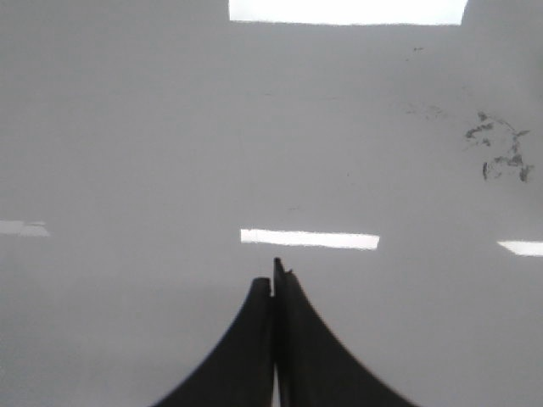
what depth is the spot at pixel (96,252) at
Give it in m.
About 0.342 meters from the camera.

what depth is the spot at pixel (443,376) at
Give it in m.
About 0.322 meters from the camera.

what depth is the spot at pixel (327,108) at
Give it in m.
About 0.359 meters from the camera.

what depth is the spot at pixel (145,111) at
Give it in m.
About 0.360 meters from the camera.

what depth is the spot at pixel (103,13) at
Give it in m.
About 0.374 meters from the camera.

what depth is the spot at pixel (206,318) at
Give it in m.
About 0.332 meters from the camera.

